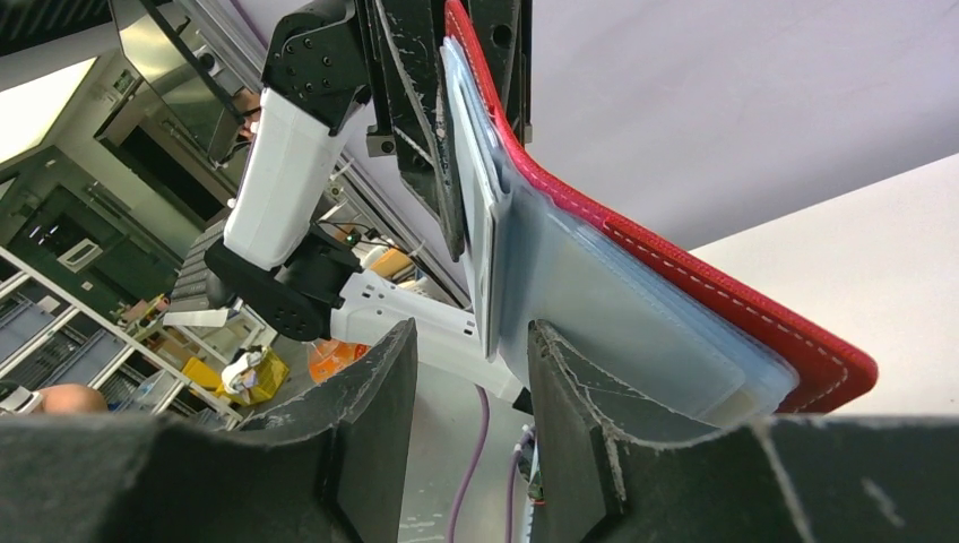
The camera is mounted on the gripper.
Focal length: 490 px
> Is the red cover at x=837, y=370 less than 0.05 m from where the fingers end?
No
